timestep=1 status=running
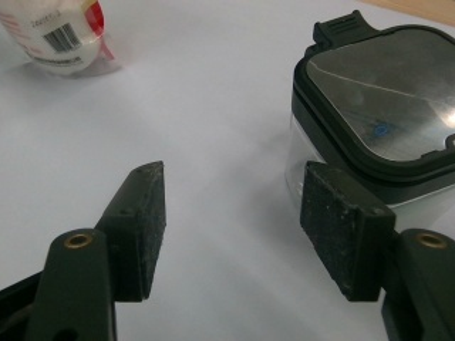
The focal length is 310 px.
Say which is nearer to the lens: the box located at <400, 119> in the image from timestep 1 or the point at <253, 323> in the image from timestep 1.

The box located at <400, 119> in the image from timestep 1.

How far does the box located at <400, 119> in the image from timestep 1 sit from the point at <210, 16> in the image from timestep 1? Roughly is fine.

Approx. 267 mm.

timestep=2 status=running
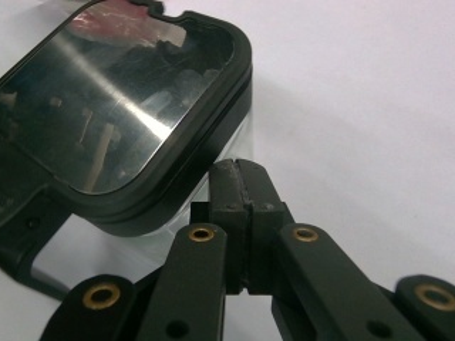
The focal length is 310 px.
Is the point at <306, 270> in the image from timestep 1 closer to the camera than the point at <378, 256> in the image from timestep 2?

No.

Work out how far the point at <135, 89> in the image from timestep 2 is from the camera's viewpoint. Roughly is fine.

Approx. 101 mm.

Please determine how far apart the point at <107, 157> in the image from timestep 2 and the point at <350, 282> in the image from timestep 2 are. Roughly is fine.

Approx. 71 mm.

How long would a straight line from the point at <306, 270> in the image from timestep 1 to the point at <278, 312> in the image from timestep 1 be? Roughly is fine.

Approx. 28 mm.

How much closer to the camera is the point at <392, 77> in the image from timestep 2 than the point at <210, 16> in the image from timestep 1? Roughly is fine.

137 mm.

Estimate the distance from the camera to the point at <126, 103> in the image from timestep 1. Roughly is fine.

Approx. 268 mm.

